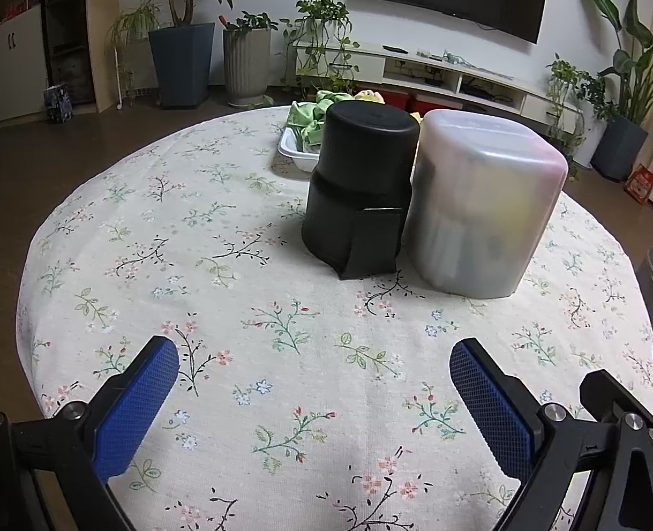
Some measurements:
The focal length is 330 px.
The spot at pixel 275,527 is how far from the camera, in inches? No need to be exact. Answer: 5 in.
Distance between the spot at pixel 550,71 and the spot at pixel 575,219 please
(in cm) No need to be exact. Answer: 234 cm.
